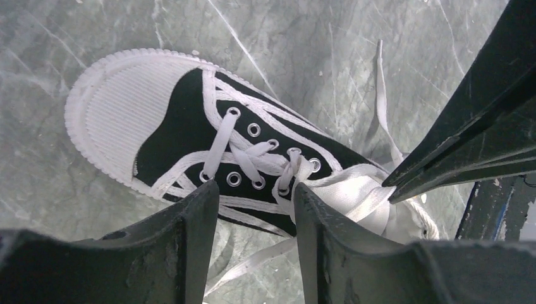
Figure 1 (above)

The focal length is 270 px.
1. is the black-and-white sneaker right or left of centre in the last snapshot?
left
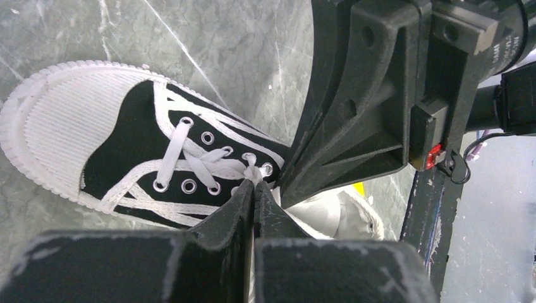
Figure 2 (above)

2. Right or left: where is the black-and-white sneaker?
left
